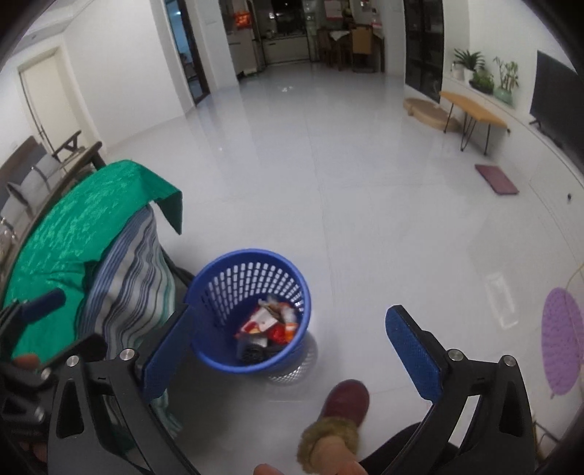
For this image, determine the depth of the surface at [193, 221].
(a) 387 centimeters
(b) 92 centimeters
(c) 189 centimeters

b

Based on this photo, what's the distance between the surface at [182, 159] and the surface at [448, 80]?
(a) 322 centimeters
(b) 158 centimeters
(c) 226 centimeters

c

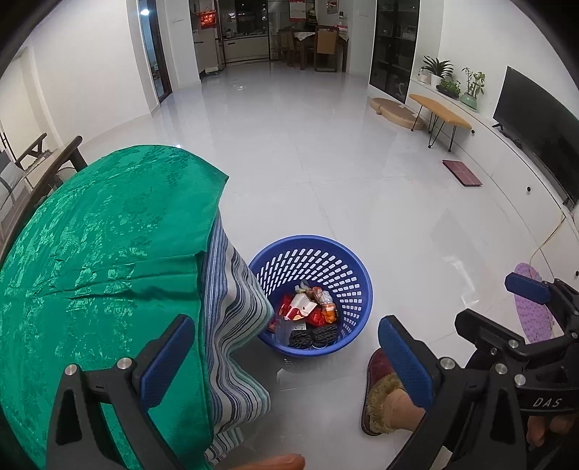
For this image, determine the depth of the surface at [312, 128].
(a) 130 centimeters
(b) 249 centimeters

a

Based on this photo, what's the distance between the surface at [312, 128] and the surface at [246, 115]?
(a) 28 centimeters
(b) 56 centimeters

b

